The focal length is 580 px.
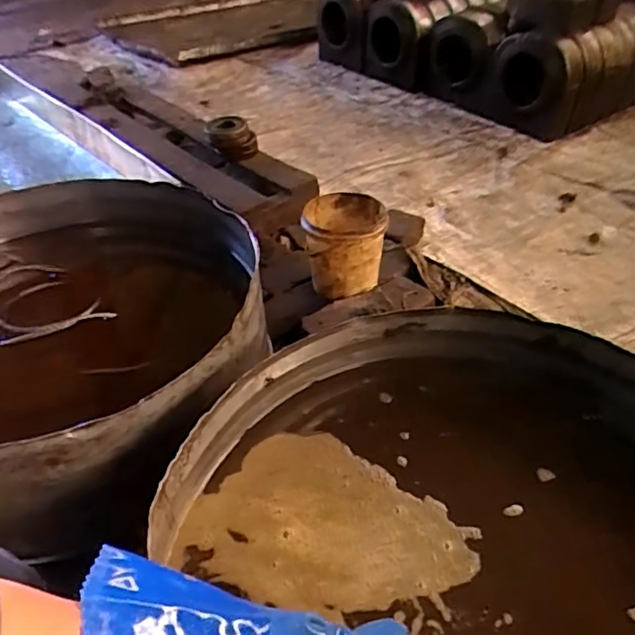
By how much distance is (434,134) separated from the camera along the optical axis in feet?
4.826

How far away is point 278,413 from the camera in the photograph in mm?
636

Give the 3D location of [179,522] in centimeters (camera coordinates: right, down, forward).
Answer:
(-12.7, 18.9, 53.7)

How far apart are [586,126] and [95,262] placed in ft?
4.042

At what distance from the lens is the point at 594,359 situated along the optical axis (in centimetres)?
58.9

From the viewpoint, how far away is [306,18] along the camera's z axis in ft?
6.072

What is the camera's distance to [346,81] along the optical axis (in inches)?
62.03

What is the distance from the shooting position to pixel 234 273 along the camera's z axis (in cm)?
94.4

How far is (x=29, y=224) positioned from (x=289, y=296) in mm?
458

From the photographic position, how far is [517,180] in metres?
1.345

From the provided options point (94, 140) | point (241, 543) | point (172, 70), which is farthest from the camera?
point (172, 70)

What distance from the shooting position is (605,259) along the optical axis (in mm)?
1188

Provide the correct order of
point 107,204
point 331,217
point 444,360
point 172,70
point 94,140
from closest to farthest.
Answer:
point 444,360, point 107,204, point 331,217, point 94,140, point 172,70

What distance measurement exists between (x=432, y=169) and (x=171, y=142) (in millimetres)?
646

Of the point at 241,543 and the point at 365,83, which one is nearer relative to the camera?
the point at 241,543

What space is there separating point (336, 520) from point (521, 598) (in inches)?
6.53

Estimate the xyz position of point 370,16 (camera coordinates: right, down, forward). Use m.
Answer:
(0.136, -0.766, 1.479)

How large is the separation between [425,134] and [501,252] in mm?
435

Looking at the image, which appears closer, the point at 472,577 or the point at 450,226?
the point at 472,577

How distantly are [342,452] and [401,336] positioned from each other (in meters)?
0.149

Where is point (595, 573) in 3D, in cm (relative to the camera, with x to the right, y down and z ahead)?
(23.3, 21.4, 48.6)

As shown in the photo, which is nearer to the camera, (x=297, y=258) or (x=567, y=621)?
(x=567, y=621)

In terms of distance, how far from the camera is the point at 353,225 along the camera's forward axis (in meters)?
1.040
